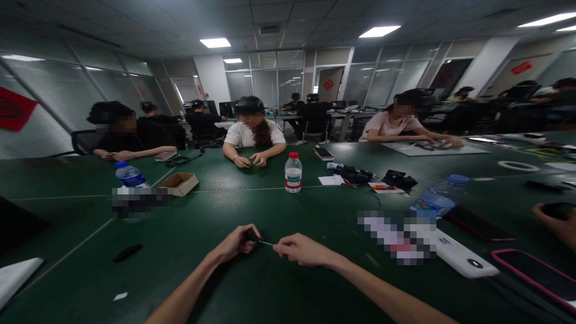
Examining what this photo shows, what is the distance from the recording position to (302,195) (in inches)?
24.22

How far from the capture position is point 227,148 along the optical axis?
995mm

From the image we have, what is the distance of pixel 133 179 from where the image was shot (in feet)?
1.554

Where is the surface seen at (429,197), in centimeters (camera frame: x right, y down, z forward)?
(42.0, 14.4, 51.4)

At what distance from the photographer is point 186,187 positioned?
1.944ft

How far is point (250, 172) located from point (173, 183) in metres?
0.395

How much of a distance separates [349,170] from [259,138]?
662 millimetres

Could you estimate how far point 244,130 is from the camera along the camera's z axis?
1103 mm

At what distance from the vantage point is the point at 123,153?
94.9 centimetres

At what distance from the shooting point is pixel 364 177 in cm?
69.5

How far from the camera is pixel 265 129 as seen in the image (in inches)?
41.26

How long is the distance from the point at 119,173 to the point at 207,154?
0.577 meters

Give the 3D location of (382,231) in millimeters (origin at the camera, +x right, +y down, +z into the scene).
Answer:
(255, 253, 447)

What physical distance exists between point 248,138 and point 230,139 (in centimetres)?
13.8

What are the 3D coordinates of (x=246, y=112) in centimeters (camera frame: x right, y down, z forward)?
(-26.4, -41.8, 90.5)

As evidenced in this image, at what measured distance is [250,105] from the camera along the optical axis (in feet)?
2.938

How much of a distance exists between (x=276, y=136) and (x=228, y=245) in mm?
906

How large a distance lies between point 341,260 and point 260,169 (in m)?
0.630
